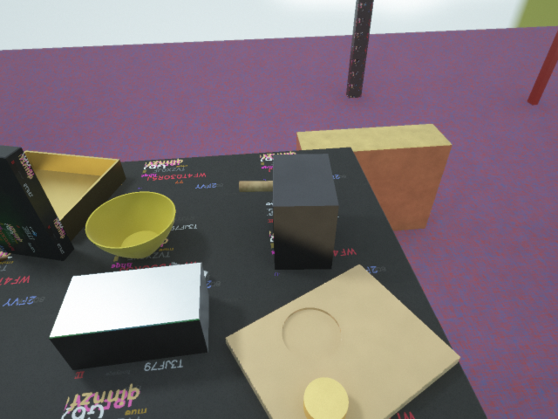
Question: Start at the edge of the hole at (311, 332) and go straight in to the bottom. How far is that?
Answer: 0.3 centimeters

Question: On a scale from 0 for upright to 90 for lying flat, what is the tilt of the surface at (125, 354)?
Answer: 0 deg

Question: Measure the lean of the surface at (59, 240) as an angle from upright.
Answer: 0 deg

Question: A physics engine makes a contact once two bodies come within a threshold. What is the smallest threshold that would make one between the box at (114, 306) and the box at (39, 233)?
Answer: 8.5 centimeters

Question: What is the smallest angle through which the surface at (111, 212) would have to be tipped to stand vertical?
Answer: 26 deg

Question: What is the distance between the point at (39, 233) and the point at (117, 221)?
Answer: 7.6 centimeters

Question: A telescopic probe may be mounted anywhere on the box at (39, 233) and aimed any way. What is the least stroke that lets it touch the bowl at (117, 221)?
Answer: 3.2 centimeters

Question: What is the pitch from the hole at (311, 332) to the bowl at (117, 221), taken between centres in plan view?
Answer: 22.0 centimeters

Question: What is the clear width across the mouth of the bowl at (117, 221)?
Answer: 8.9 centimeters

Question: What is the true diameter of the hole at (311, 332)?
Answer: 5.3 centimeters

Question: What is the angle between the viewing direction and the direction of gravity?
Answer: 50 deg

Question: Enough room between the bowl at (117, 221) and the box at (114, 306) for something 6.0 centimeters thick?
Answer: nope

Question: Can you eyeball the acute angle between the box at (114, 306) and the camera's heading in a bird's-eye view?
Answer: 83 deg

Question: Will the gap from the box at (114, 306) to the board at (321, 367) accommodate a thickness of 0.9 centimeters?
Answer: yep

